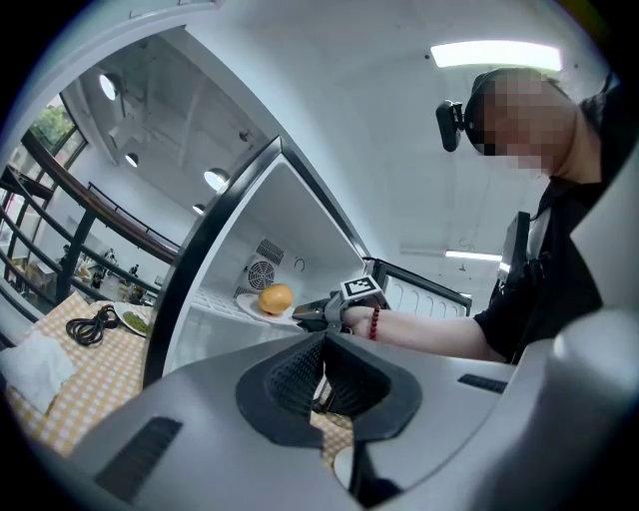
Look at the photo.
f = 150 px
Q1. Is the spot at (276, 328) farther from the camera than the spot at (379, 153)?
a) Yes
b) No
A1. b)

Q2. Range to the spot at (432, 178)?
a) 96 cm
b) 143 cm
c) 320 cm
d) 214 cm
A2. d)

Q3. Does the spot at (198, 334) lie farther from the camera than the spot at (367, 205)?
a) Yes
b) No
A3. b)

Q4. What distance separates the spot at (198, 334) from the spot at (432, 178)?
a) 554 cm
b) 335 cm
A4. b)

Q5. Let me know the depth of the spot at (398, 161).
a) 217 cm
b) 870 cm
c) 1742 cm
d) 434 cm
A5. a)

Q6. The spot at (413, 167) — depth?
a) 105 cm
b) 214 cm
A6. b)

